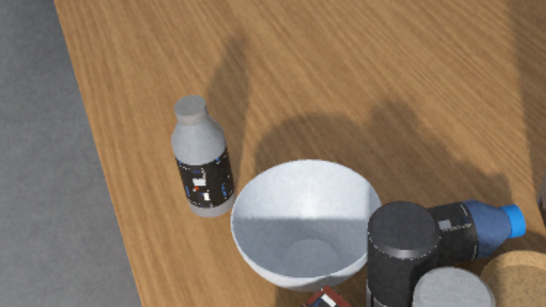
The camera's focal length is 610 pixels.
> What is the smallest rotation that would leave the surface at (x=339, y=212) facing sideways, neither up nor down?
35°.
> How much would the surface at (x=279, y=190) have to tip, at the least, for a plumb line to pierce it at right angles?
66°.
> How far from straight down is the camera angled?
45°.
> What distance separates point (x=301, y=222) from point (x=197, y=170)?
115 millimeters.
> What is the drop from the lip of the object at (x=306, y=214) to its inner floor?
71 millimeters.
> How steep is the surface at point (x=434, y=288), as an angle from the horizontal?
0°.
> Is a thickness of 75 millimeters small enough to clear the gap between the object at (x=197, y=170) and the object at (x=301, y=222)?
No.
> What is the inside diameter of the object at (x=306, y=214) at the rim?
132 millimeters.
